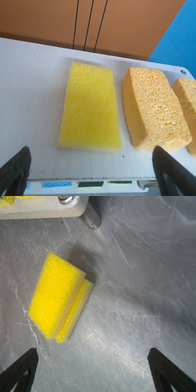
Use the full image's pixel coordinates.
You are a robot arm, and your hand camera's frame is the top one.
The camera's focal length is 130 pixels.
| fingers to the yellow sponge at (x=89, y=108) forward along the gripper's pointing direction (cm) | 6.1 |
